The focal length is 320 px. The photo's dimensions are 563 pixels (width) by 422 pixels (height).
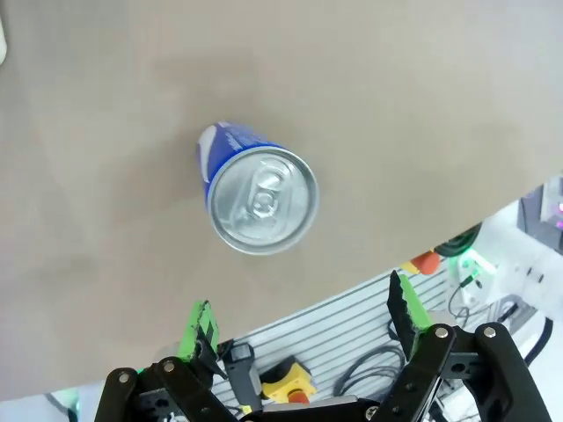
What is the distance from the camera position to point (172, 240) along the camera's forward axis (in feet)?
0.892

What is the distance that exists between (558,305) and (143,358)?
0.621 metres

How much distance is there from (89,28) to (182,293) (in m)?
0.255

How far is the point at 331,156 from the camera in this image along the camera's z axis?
289mm

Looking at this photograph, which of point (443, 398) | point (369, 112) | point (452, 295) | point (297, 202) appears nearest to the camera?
point (297, 202)

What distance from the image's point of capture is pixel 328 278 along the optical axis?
34.2 centimetres

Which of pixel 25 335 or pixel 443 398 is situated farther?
pixel 443 398

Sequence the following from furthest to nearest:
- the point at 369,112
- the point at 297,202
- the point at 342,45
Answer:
the point at 369,112
the point at 342,45
the point at 297,202

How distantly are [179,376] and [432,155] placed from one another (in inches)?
13.06

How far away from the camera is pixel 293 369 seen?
0.533 metres

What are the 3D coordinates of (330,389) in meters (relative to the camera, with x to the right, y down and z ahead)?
(0.096, 0.369, 0.641)

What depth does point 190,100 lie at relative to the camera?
0.765 ft

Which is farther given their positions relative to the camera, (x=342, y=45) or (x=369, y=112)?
(x=369, y=112)

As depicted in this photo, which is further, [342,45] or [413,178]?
[413,178]

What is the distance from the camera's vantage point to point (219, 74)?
0.232m

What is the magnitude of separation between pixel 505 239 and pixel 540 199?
2405 millimetres

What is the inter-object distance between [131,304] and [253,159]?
22.9 centimetres

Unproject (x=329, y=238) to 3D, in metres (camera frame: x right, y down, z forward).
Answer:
(0.043, 0.014, 0.323)

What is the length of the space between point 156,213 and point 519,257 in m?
0.591

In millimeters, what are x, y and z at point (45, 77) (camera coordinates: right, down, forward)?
(-196, -119, 184)

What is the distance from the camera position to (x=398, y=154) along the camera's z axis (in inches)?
12.25

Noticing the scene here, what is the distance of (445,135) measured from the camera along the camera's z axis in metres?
0.321

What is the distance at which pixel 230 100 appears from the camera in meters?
0.243
